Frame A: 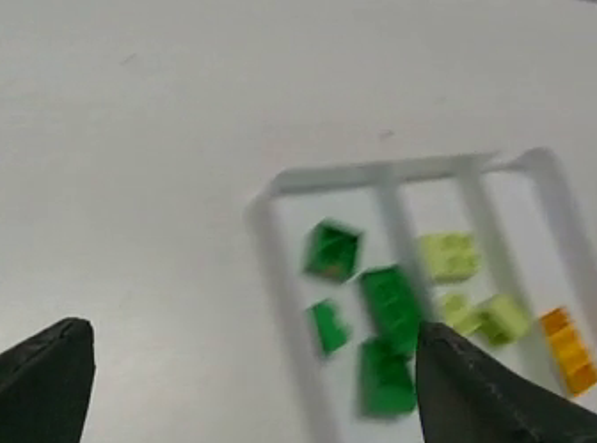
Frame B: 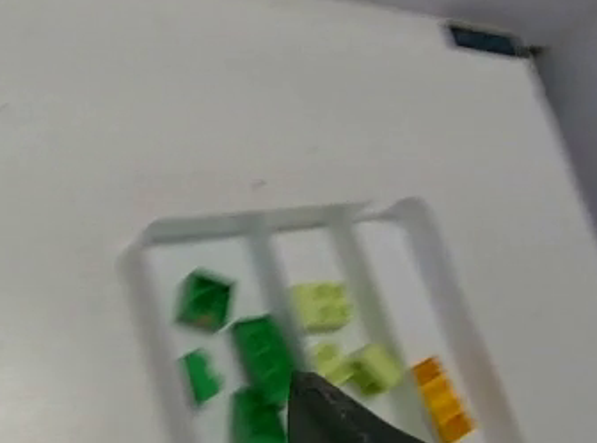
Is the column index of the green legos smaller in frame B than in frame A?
Yes
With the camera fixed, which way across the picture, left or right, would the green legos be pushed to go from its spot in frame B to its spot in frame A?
Right
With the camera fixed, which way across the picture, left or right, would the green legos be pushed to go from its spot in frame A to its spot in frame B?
Left
